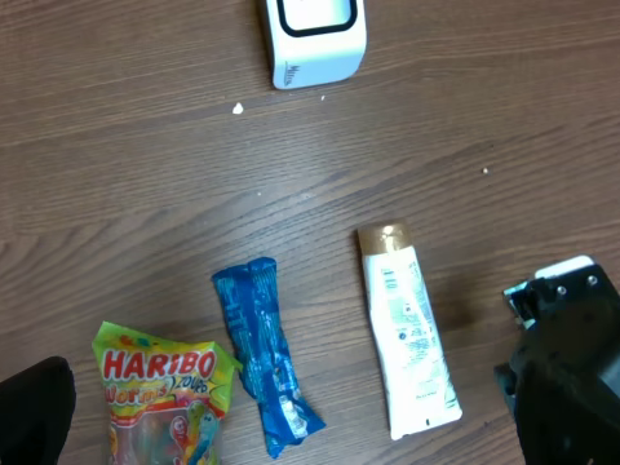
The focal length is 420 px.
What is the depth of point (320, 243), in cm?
42.8
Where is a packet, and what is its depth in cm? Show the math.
Position in the image: (167, 379)
Edges: (104, 392), (224, 415)
Size in pixels = sqrt((224 - 104)**2 + (415 - 392)**2) = 122 px
True size ~ 10.5 cm
Depth = focal length * true size / size in pixels = 420 * 10.5 / 122 = 36.1 cm
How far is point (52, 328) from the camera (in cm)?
38.8
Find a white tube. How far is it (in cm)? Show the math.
Position in the image: (423, 402)
Edges: (390, 224), (427, 427)
Size in pixels = sqrt((427 - 390)**2 + (427 - 224)**2) = 206 px
True size ~ 20.9 cm
Depth = focal length * true size / size in pixels = 420 * 20.9 / 206 = 42.6 cm
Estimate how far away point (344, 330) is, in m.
0.425
